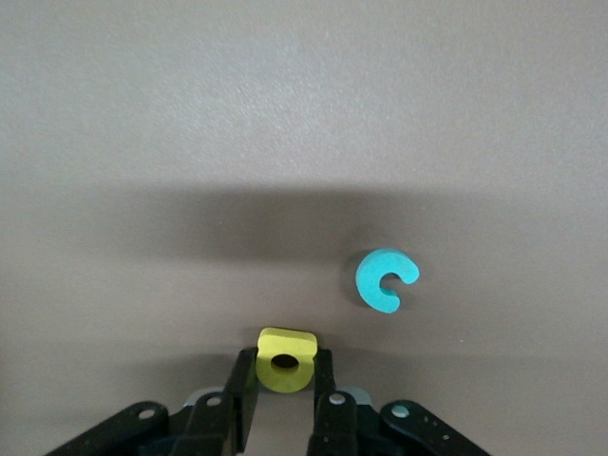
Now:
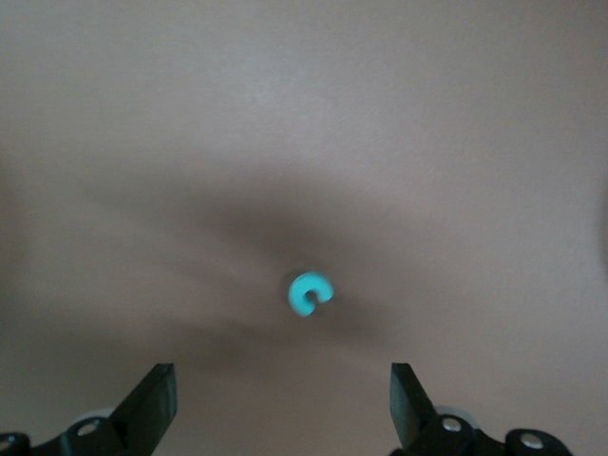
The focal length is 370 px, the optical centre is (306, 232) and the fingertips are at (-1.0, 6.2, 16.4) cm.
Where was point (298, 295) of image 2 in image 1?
[372, 286]
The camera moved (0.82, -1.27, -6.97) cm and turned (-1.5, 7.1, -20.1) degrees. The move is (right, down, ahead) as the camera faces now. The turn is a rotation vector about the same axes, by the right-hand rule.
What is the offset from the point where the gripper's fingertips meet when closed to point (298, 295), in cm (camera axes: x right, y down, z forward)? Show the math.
Match in image 1: (372, 286)
Lens distortion: small
With the camera's turn undone = (372, 286) rotated by (1.5, -7.1, 20.1) degrees = (306, 287)
Parallax in x = 306 − 298 = 8 px, too small to triangulate
Depth ≈ 21.9 cm
Right of the camera = (x − centre x) × depth ÷ focal length = (298 − 306) × 21.9 ÷ 370 = -0.5 cm
Down from the camera = (y − centre y) × depth ÷ focal length = (295 − 232) × 21.9 ÷ 370 = 3.7 cm
From the fingertips = (right, down, depth) − fingertips = (-0.5, 3.7, 21.9) − (-1.0, 6.2, 16.4) = (0.5, -2.5, 5.5) cm
Is that point where the fingertips would close? no
